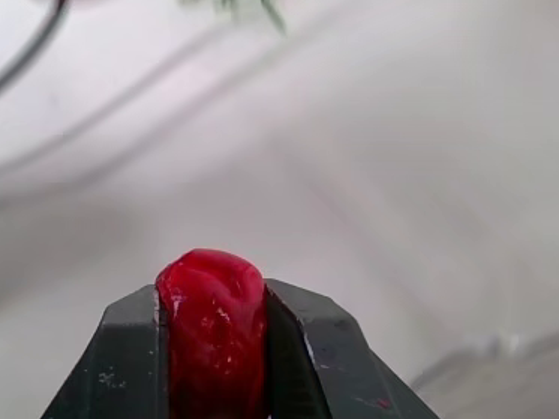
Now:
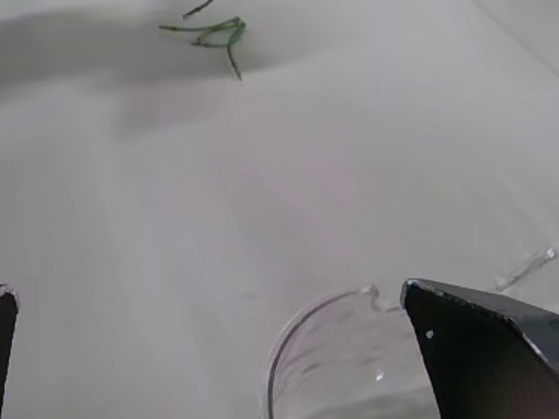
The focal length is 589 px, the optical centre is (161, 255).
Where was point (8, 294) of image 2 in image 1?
on the gripper
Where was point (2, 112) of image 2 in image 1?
[33, 152]
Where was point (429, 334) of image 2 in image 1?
on the gripper
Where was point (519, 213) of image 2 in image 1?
out of view
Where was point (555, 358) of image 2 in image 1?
on the gripper
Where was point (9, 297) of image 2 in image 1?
on the gripper
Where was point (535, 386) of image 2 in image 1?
on the gripper
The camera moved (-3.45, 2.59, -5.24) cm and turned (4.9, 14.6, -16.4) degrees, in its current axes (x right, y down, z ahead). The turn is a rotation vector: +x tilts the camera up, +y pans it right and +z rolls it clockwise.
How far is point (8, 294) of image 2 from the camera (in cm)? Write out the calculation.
Same point in image 1: it moves with the camera, so can't triangulate
Depth by eye ≈ 9.6 cm
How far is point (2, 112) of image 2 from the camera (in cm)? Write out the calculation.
Same point in image 1: (33, 152)
Lens distortion: small
Without the rotation = (33, 152) rotated by (-4.9, -14.6, 16.4) degrees = (-101, 140)
Parallax in x = -101 − 2 = -103 px
Pixels from centre = -101 − 161 = -262 px
Depth = (focal length × move right − pixels from centre × move ahead) ÷ parallax = (589 × (-3.45) − (-262) × (-5.24)) ÷ (-103) = (-2032.05 − 1372.88) ÷ (-103) = -3404.93 ÷ (-103) = 33.1 cm
